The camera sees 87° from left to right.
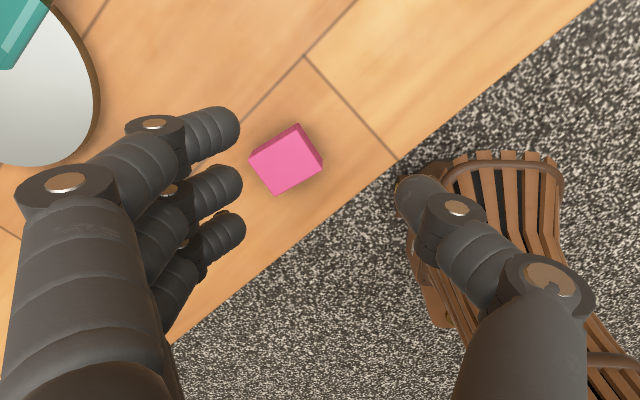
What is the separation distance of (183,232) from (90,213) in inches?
1.77

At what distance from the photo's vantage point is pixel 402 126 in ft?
1.06

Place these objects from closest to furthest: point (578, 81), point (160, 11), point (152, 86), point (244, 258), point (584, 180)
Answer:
point (160, 11) < point (152, 86) < point (244, 258) < point (578, 81) < point (584, 180)

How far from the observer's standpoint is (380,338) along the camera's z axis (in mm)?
1538

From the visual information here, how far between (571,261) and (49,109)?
5.341 feet

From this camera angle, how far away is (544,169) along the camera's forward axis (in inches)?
33.89

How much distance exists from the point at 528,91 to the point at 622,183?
0.51 m

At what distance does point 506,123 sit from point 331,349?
3.899 ft

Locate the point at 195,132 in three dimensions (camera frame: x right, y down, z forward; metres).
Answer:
(-0.038, -0.021, 0.104)

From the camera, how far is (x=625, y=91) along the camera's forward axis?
1.03 metres

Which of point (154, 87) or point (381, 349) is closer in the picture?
point (154, 87)

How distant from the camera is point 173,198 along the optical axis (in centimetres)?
10.8

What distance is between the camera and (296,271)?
136.6cm

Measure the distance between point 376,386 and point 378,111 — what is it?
1.73 meters

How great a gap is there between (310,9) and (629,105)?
1244 millimetres

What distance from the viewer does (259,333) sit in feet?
5.03

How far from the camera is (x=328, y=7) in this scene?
277 millimetres

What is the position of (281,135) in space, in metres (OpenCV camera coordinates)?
(-0.035, -0.059, 0.312)

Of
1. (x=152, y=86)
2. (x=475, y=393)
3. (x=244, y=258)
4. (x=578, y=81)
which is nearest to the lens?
(x=475, y=393)

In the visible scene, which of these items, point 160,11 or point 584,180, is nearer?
point 160,11

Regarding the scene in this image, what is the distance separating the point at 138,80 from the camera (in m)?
0.31

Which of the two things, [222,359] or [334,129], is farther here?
[222,359]

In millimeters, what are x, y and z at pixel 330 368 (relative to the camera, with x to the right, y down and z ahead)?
(51, 812, 1637)
